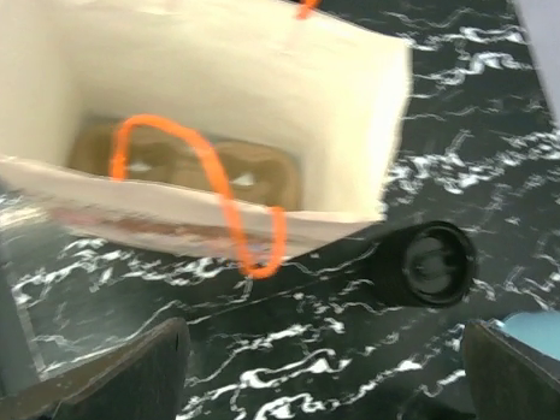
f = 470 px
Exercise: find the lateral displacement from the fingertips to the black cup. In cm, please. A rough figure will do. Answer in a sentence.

The left/right displacement of the black cup relative to the tool tip is 10 centimetres right.

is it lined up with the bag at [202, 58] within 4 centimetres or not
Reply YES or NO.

NO.

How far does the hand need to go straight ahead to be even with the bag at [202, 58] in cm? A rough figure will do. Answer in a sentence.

In the pointing direction, the distance still to close between the jaws and the bag at [202, 58] is 25 centimetres.

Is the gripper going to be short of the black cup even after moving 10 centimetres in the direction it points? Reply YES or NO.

YES.

